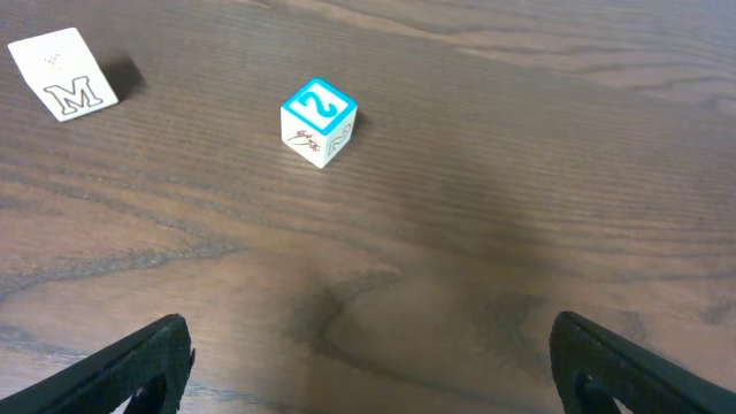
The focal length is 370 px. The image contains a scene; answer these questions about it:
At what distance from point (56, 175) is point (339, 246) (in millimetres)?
146

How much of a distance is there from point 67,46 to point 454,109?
0.22 meters

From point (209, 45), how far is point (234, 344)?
0.19 metres

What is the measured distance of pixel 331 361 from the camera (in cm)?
16.9

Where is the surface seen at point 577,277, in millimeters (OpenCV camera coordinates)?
(121, 41, 210)

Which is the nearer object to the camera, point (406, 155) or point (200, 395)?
point (200, 395)

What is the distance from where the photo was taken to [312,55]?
9.92 inches

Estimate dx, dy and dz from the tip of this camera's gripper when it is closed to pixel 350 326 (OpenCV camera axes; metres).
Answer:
(-0.007, 0.022, 0.082)

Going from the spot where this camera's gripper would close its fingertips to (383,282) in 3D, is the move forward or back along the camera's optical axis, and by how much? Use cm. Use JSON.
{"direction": "forward", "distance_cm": 9.5}

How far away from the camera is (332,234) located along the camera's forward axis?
19.6 centimetres

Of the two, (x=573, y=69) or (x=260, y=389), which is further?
(x=573, y=69)

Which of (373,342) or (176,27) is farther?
(176,27)

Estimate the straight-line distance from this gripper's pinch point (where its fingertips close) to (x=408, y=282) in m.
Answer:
0.10

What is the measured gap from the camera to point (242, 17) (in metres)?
0.26

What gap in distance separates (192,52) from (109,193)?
106 millimetres

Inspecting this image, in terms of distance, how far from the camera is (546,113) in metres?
0.27

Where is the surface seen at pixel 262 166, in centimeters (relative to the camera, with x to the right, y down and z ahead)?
(-5.7, -2.2, 20.7)

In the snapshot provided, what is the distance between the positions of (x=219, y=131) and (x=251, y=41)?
0.08 meters

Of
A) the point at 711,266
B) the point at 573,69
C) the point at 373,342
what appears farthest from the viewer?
the point at 573,69

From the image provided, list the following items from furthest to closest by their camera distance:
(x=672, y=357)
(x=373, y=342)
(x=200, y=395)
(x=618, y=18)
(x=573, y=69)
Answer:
(x=618, y=18)
(x=573, y=69)
(x=672, y=357)
(x=373, y=342)
(x=200, y=395)

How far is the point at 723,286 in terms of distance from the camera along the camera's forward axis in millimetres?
225

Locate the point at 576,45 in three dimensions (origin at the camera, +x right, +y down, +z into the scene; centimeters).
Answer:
(17.9, -13.5, 31.2)

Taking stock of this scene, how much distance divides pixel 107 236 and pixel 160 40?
0.437ft

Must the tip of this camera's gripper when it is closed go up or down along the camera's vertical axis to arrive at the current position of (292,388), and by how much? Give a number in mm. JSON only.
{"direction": "down", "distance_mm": 44}

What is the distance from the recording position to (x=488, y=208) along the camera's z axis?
0.724 feet

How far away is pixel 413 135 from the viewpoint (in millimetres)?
236

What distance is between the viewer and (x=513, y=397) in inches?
6.90
